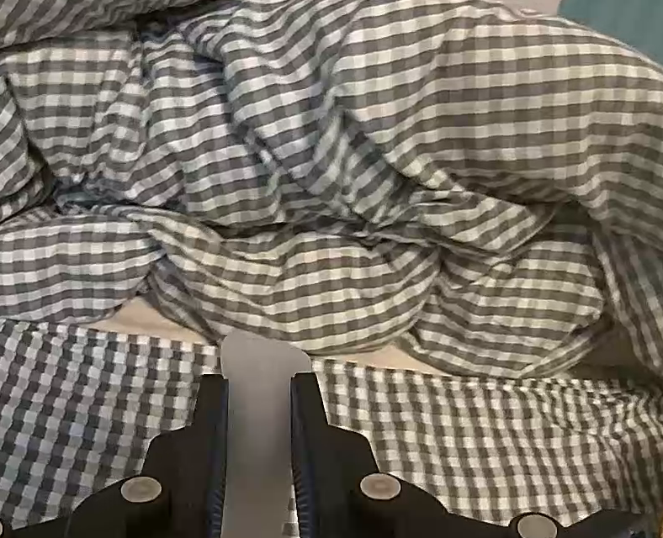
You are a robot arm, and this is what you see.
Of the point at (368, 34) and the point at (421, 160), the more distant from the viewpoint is the point at (421, 160).
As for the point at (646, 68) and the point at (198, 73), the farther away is the point at (198, 73).
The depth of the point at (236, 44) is 36.6 cm.
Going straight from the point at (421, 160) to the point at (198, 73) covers 19.4 cm.
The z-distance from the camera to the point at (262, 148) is 37.9 cm.
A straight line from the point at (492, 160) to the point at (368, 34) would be 12.9 cm long.
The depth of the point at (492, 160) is 37.3 cm.
